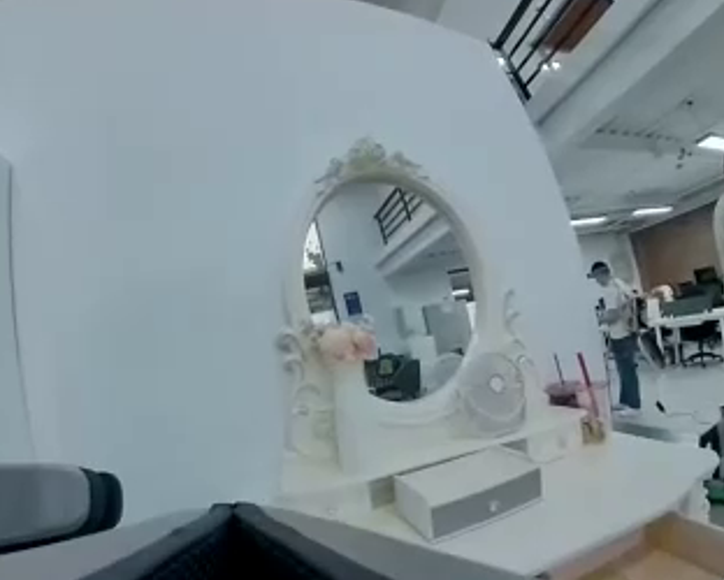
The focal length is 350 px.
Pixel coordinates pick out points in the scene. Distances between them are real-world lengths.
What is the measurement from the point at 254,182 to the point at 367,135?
1.116 ft

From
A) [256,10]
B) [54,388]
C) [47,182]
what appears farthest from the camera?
[256,10]

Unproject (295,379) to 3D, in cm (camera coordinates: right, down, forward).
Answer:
(-14.5, 20.6, 78.6)

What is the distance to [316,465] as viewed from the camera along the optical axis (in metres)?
0.742

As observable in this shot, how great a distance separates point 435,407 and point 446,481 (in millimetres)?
249

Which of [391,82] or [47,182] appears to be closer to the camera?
[47,182]

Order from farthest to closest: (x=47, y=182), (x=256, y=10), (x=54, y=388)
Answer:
(x=256, y=10), (x=47, y=182), (x=54, y=388)

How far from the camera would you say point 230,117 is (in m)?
0.888

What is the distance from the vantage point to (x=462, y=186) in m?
1.008

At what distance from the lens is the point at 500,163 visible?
3.498 feet

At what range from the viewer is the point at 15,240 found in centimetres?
66.3

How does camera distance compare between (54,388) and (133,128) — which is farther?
(133,128)

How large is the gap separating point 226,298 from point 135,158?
0.479 metres

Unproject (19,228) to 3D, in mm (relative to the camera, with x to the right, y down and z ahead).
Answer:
(-928, -213, 673)

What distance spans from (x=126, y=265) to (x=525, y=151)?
3.971 feet

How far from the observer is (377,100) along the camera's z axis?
1008mm

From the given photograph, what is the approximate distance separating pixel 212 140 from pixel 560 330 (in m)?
1.082

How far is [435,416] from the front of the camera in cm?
84.8

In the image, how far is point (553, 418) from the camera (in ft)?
2.781

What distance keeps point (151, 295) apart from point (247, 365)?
11.71 inches

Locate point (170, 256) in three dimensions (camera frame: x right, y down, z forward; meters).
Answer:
(-0.463, -0.094, 0.779)

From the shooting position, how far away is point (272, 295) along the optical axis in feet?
2.713
